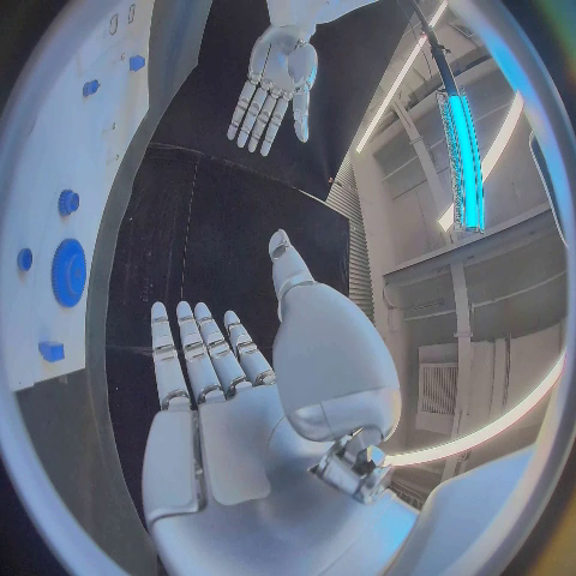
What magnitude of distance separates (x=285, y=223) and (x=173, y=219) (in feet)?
1.994

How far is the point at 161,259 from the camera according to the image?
2.002 ft

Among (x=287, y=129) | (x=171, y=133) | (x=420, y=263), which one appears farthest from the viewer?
(x=420, y=263)

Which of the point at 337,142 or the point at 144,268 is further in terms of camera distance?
the point at 337,142

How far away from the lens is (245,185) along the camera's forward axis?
2.674 ft

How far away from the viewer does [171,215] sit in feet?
2.043

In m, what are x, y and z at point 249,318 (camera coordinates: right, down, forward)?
(-0.172, 0.128, 0.819)

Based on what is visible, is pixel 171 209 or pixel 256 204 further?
pixel 256 204

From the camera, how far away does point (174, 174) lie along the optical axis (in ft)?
1.998

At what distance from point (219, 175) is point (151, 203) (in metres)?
0.358

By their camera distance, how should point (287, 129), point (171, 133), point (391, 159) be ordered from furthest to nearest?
point (391, 159) > point (287, 129) > point (171, 133)

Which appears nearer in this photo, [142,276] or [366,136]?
[142,276]

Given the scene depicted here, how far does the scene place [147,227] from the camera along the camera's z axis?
56.4cm

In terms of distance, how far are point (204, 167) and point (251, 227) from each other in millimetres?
366

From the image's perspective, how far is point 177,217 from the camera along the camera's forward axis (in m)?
0.639

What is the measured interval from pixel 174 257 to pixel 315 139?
3.333 feet

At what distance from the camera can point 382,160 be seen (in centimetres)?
199.1

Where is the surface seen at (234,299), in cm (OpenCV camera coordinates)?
(-23.8, 4.7, 78.6)

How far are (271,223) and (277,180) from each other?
0.240 meters

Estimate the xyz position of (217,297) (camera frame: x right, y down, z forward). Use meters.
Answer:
(-0.313, 0.036, 0.747)

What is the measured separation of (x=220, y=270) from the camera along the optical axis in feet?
2.477

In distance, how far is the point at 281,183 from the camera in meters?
0.924

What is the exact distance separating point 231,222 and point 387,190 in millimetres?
2332
